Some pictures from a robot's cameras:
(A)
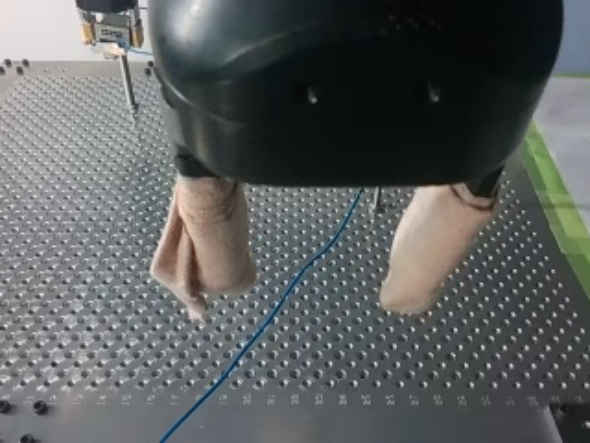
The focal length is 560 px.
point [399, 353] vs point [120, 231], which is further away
point [120, 231]
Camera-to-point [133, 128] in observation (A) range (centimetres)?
80.3
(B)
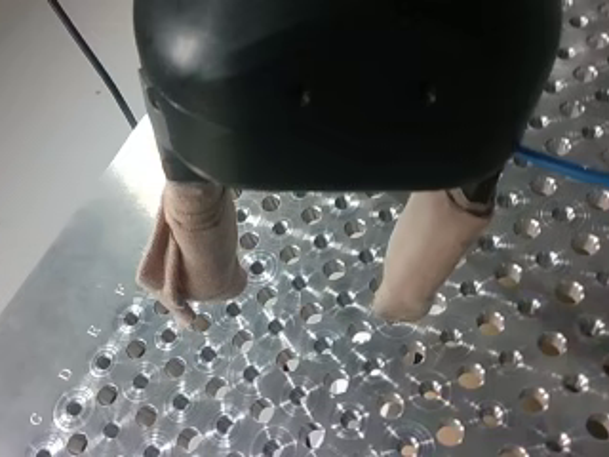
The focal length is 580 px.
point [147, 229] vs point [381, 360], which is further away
point [147, 229]
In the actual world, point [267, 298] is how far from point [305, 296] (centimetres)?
1.6
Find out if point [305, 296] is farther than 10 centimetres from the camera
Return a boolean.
True
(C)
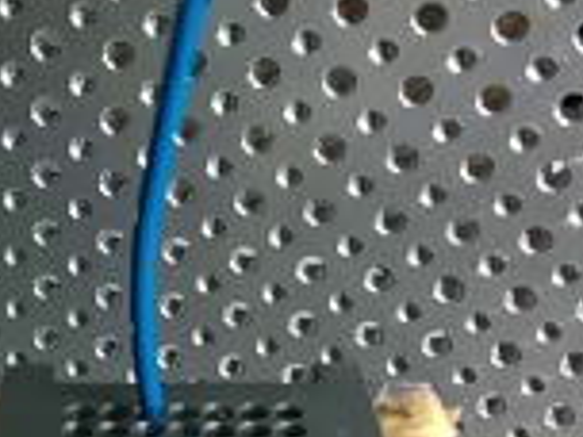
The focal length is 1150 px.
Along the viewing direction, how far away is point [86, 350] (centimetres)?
36.3
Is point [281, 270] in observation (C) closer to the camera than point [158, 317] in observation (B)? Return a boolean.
False
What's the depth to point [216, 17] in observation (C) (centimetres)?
30.5
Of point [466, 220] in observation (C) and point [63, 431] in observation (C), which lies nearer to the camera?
point [63, 431] in observation (C)
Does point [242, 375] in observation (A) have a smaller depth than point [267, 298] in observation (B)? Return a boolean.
False
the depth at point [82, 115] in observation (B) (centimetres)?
137.9
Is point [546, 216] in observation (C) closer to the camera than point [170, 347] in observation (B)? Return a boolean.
False
